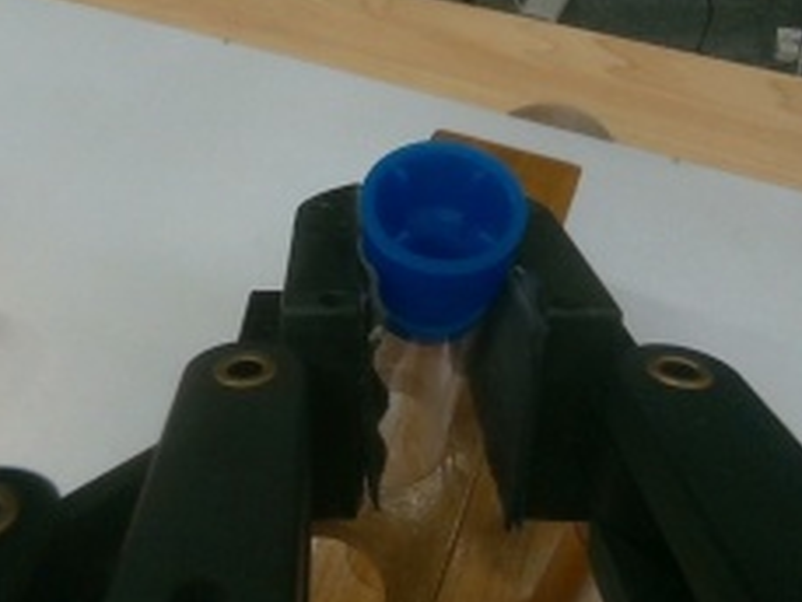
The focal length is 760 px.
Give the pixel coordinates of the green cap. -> I don't see a green cap.
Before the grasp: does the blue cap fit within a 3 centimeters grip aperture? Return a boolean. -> true
